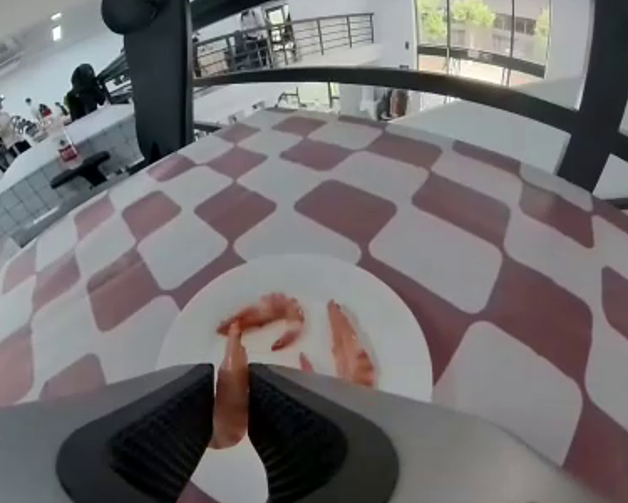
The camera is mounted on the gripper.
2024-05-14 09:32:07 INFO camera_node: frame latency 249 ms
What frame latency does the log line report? 249 ms
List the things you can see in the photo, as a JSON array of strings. ["gripper with black fingers", "shrimp-like pieces", "white plate", "red and white checkered surface", "dark bars", "railing", "tiled counter", "bottles", "windows"]
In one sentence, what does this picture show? A gripper holds a shrimp-like piece of food over a white plate on a red and white checkered table.
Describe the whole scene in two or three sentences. A gripper with black ridged fingers is holding a pinkish-orange, shrimp-like piece above a round white plate with more pieces on it. The plate sits on a surface with a red and white checkered pattern. Behind it are dark bars, a railing, a tiled counter with bottles and large windows with greenery outside.
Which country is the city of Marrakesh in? Marrakesh is in Morocco.
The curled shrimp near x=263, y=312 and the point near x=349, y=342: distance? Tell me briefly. I'd say 5.5cm.
